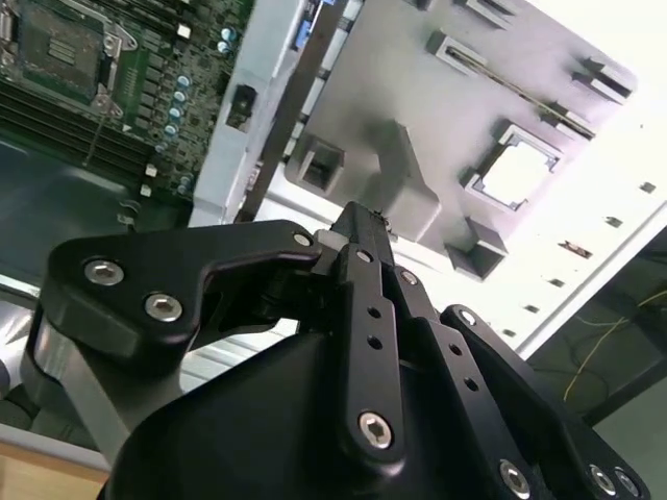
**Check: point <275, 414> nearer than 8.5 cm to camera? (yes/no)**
yes

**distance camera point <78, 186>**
around 34.4 cm

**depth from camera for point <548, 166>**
around 34.0 cm

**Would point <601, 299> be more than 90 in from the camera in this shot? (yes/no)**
no

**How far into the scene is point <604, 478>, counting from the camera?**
around 7.6 cm

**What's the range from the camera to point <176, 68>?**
around 31.2 cm

